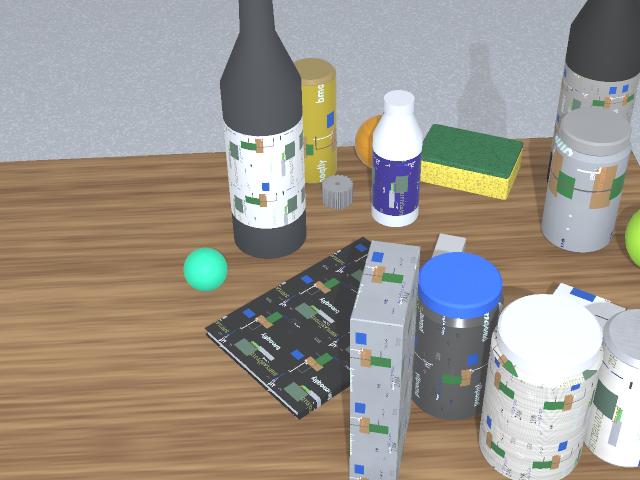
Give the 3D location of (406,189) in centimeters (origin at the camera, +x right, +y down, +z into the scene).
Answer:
(8.9, -5.2, 103.6)

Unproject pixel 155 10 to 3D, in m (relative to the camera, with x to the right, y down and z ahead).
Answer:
(-0.548, -0.765, 3.367)

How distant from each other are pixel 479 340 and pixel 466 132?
395 millimetres

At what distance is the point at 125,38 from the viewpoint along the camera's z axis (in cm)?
322.3

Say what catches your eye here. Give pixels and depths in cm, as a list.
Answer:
- box (382,360): 71.2 cm
- ball (205,269): 96.6 cm

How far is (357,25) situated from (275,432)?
2.558 m

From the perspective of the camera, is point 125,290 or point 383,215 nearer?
point 125,290

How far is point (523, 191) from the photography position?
1110 mm

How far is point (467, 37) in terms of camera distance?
319.0 centimetres

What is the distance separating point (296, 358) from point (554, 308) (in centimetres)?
25.2

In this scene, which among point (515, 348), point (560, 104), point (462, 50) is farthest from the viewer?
point (462, 50)

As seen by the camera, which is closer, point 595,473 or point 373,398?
point 373,398

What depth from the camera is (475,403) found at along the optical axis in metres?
0.850

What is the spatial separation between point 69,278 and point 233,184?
0.629 feet

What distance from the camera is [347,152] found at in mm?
1173

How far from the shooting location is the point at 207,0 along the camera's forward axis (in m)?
3.417

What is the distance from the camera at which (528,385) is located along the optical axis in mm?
738

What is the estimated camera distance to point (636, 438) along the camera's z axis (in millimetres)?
795
